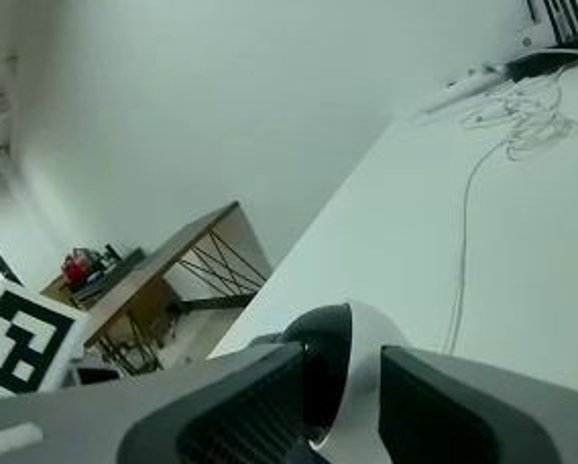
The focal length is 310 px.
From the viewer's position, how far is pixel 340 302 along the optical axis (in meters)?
0.335

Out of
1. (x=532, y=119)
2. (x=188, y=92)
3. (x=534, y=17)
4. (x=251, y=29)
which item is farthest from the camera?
(x=188, y=92)

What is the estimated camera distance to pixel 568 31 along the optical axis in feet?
1.277

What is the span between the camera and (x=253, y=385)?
0.278 feet

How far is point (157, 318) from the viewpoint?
272.8cm

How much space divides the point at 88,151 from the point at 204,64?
1.438m

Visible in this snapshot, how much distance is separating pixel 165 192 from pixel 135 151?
0.313m

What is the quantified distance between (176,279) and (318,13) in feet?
7.293

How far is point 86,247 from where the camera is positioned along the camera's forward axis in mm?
3138

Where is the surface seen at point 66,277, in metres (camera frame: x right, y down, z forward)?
(-2.448, 0.535, 3.131)

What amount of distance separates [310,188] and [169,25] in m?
0.967

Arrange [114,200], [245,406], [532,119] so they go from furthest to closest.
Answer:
[114,200] > [532,119] > [245,406]

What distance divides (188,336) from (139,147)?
1478 millimetres

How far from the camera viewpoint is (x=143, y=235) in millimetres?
2326

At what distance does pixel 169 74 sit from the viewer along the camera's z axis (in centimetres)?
134.0

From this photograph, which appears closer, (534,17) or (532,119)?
(532,119)

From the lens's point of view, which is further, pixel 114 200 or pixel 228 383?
pixel 114 200

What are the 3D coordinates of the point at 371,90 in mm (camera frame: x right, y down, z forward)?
(269, -480, 946)

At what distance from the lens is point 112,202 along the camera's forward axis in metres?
2.300

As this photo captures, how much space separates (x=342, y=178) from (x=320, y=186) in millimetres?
118

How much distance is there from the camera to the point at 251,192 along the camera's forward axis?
1.526m

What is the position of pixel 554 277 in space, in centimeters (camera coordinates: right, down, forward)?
(19.1, 3.9, 17.4)

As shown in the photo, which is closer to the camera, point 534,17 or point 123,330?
point 534,17
